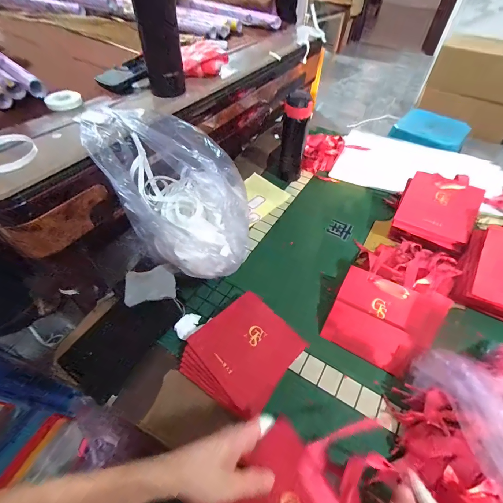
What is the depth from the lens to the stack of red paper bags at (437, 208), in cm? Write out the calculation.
Edges: (460, 175), (432, 250)
Actual span across the line of sight ≈ 17.3 cm
Span in the image = √((460 - 432)² + (250 - 175)²) = 80 px
Focal length ≈ 280 px
Distance = focal length · actual span / span in the image = 280 · 17.3 / 80 = 60.5 cm
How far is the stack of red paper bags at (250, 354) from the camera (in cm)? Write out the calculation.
Edges: (272, 310), (206, 393)
Actual span across the line of sight ≈ 17.2 cm
Span in the image = √((272 - 206)² + (393 - 310)²) = 106 px
Distance = focal length · actual span / span in the image = 280 · 17.2 / 106 = 45.4 cm
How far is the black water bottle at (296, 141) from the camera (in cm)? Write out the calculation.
Edges: (300, 89), (284, 181)
Actual span across the line of sight ≈ 23.1 cm
Span in the image = √((300 - 284)² + (181 - 89)²) = 93 px
Distance = focal length · actual span / span in the image = 280 · 23.1 / 93 = 69.5 cm
